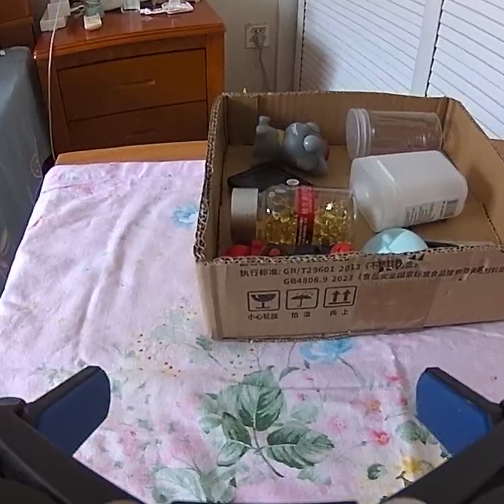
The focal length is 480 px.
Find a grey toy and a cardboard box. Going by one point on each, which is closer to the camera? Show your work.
Grey toy: at (299, 146), depth ≈ 43.0 cm
Cardboard box: at (499, 271), depth ≈ 29.4 cm
Comparison: 29.4 < 43.0
Answer: cardboard box
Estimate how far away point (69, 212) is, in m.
0.43
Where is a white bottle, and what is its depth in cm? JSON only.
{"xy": [409, 187], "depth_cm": 36.4}
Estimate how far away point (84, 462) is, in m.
0.26
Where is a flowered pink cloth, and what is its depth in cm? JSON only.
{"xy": [306, 420], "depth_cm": 28.6}
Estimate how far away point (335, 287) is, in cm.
29.5
